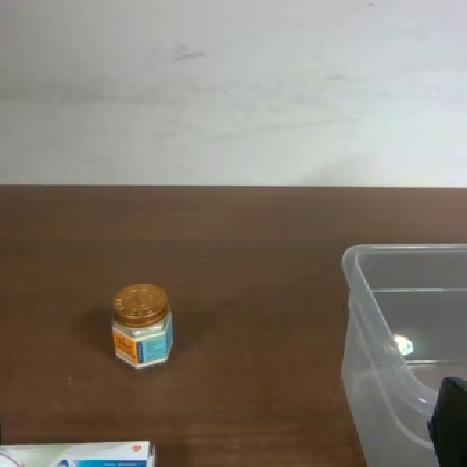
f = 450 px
Input: Measure the sideways offset of the small gold-lidded jar at [143, 315] from the jaws. In cm, please. Answer in JSON. Positive means right.
Output: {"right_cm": -5.5}
Input: How far past the fingertips, in the pointing direction, is the small gold-lidded jar at [143, 315]? In cm, please. Answer in JSON.
Output: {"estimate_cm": 19.4}
